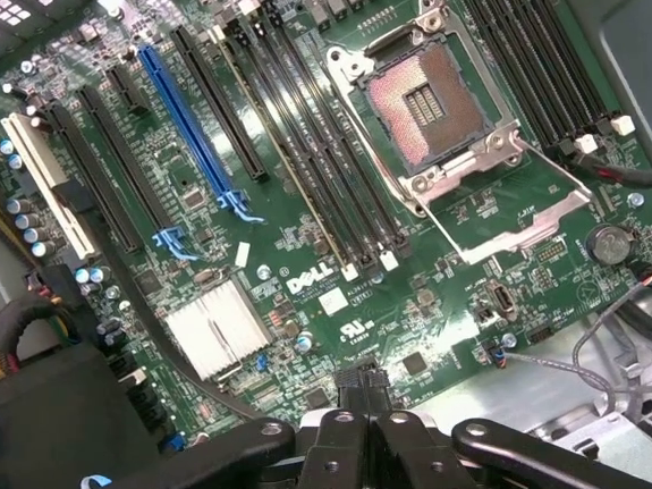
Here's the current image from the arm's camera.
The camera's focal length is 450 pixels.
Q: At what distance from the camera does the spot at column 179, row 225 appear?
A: roughly 25.2 centimeters
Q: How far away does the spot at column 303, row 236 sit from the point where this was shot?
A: roughly 24.8 centimeters
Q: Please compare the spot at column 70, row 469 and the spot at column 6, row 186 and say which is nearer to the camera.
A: the spot at column 70, row 469
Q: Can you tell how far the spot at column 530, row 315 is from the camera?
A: roughly 24.2 centimeters
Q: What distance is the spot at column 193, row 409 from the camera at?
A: roughly 25.9 centimeters
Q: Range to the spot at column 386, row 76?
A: roughly 23.7 centimeters
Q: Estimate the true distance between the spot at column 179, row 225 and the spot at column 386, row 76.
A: roughly 13.9 centimeters
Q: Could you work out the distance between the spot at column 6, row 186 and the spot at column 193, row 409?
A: roughly 16.7 centimeters
